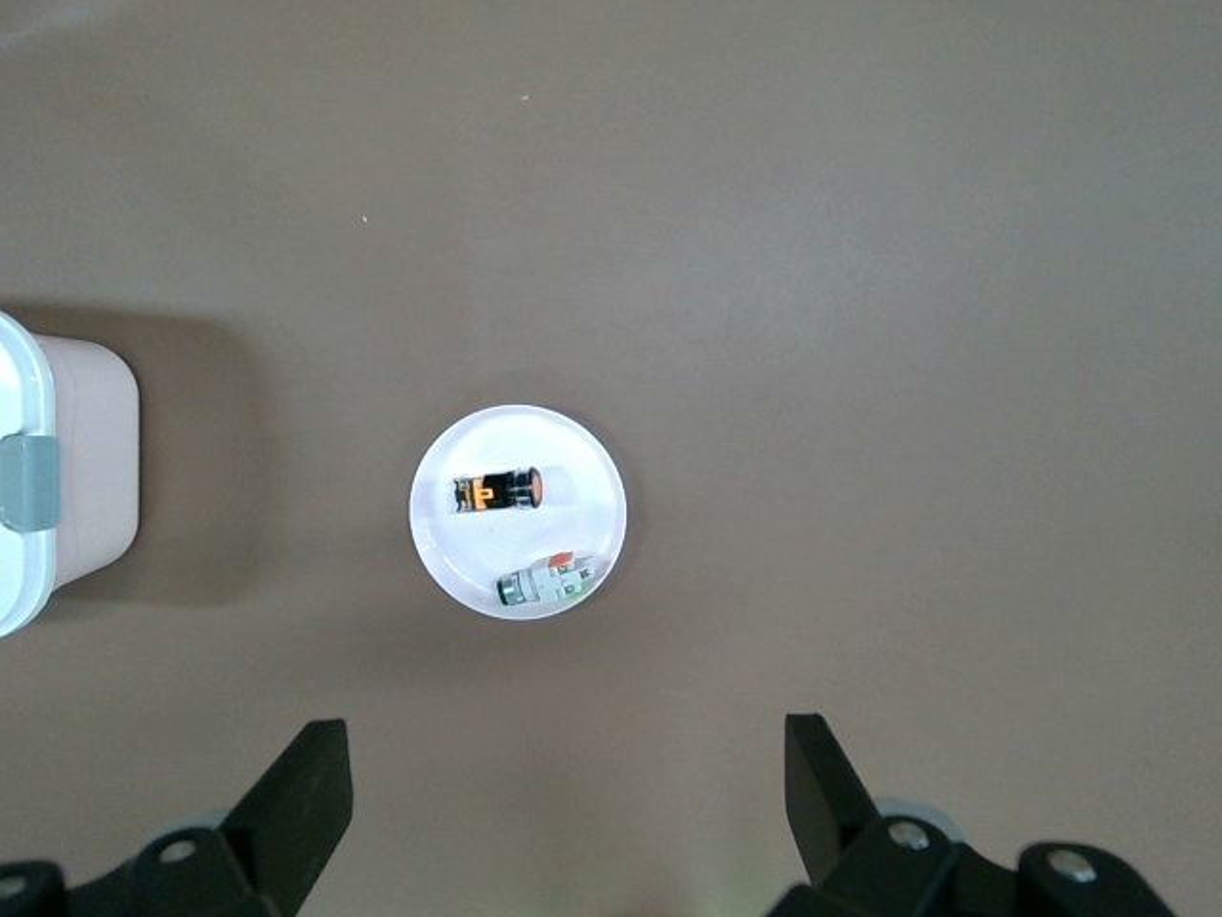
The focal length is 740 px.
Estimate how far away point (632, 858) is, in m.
0.67
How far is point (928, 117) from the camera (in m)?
0.60
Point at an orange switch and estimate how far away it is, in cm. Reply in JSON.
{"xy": [499, 491], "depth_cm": 60.3}
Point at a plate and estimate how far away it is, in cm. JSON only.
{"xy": [583, 478], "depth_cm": 63.3}
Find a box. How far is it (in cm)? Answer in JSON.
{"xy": [39, 478], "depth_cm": 49.4}
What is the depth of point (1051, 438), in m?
0.62
